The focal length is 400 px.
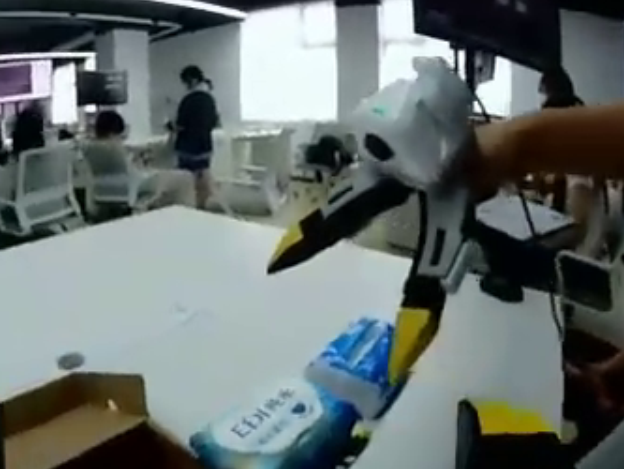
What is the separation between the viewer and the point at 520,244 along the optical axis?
77.8cm

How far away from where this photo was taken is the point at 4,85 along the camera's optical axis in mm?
2315

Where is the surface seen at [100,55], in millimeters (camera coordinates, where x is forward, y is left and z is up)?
(5347, 3322, 2992)

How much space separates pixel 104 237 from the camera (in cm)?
93.7

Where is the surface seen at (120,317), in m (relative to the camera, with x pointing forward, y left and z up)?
(0.576, 0.303, -0.137)

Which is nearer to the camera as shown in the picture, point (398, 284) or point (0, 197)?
point (398, 284)

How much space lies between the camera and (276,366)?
0.507 m

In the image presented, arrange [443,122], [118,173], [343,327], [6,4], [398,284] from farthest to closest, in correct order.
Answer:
[6,4], [118,173], [398,284], [343,327], [443,122]

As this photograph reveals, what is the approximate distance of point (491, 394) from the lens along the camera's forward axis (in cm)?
46.0

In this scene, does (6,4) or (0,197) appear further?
(6,4)

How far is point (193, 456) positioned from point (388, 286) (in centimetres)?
57.3

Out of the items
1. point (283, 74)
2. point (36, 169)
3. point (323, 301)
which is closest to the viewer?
point (323, 301)

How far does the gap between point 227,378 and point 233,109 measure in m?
5.891

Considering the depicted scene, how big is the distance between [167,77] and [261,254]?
6.339m

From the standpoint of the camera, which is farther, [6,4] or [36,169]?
[6,4]

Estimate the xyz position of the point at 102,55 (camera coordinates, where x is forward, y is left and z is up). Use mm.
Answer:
(5315, 3264, 2966)

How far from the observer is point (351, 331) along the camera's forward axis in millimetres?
509

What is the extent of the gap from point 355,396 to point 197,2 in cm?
568.7

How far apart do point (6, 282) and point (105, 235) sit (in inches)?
13.38

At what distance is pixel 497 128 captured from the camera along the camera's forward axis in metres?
0.272

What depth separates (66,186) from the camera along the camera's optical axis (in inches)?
92.80

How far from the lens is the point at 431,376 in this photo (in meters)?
0.502

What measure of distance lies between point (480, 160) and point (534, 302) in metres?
0.589
